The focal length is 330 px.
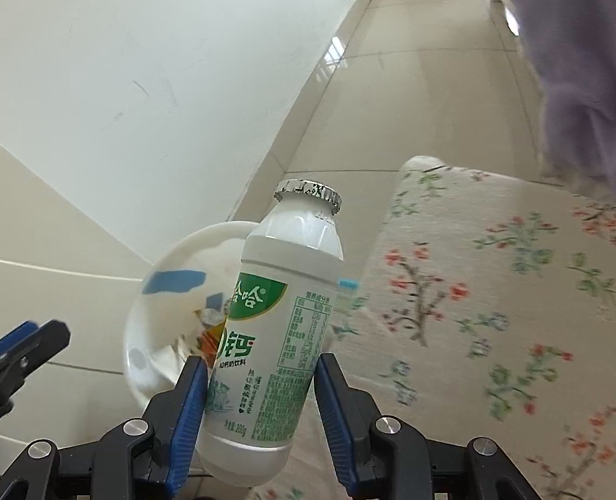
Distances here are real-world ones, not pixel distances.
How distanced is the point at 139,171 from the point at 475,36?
3.776 feet

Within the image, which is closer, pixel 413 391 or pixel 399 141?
pixel 413 391

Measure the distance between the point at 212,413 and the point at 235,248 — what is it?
228mm

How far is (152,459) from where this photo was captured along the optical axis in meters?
0.060

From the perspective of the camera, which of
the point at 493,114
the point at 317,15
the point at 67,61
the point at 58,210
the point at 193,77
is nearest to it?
the point at 58,210

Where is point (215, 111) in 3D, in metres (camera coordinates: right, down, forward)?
(-0.175, -0.280, 0.605)

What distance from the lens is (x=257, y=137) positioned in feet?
2.375

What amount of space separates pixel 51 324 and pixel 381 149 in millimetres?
722

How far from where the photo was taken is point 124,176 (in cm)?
45.0

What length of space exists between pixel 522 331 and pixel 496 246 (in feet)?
0.177

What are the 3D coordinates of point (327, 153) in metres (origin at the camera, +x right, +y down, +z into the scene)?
(0.051, -0.236, 0.793)

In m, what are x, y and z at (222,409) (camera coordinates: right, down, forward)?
(-0.027, 0.051, 0.096)

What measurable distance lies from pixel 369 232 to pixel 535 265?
46.6 centimetres

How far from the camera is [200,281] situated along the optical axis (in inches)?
13.37

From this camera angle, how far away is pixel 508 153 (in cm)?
59.9

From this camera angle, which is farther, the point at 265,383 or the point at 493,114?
the point at 493,114

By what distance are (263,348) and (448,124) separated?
30.51 inches

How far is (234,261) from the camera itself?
0.333 m

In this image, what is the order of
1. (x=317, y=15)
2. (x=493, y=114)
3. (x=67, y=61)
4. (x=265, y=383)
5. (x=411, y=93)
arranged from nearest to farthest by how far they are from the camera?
(x=265, y=383) → (x=67, y=61) → (x=493, y=114) → (x=411, y=93) → (x=317, y=15)

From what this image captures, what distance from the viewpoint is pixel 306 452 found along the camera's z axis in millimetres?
156

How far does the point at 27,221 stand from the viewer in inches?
9.58

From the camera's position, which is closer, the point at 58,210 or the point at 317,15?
the point at 58,210

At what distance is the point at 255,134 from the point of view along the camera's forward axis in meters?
0.715
